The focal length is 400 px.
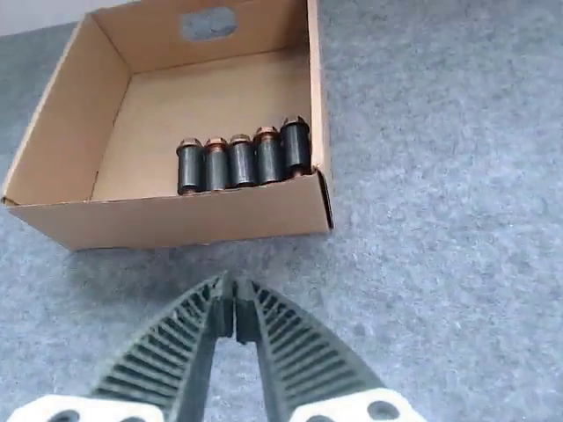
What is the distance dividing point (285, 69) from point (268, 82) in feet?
0.063

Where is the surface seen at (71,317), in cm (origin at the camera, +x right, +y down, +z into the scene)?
(-14.3, 7.0, 26.2)

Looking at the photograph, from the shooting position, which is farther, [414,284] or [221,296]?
[414,284]

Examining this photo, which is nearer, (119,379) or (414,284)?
(119,379)

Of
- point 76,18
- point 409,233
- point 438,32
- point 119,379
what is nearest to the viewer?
point 119,379

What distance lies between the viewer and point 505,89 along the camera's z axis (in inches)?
10.71

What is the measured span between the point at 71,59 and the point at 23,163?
99 mm

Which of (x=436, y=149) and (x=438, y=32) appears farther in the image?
(x=438, y=32)

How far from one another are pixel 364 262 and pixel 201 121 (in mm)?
183

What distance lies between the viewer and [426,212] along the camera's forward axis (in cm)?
24.3

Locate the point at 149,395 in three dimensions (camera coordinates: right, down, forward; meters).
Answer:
(-0.028, 0.037, 0.079)

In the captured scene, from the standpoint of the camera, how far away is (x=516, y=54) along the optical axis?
0.286 meters

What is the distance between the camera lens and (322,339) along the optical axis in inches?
3.78

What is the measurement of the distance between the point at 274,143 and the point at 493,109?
0.148m

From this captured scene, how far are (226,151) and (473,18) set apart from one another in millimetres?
225

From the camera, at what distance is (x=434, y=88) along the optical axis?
0.289 meters

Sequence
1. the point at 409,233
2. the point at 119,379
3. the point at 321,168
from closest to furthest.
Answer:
the point at 119,379 → the point at 321,168 → the point at 409,233

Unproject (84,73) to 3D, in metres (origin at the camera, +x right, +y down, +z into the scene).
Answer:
(-0.161, -0.109, 0.314)

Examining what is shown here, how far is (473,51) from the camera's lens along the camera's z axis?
0.977 ft

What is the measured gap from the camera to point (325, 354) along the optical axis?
91 millimetres

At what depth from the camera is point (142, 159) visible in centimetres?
32.0

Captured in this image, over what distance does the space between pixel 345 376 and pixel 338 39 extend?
12.71 inches

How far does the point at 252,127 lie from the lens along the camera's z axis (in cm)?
31.2
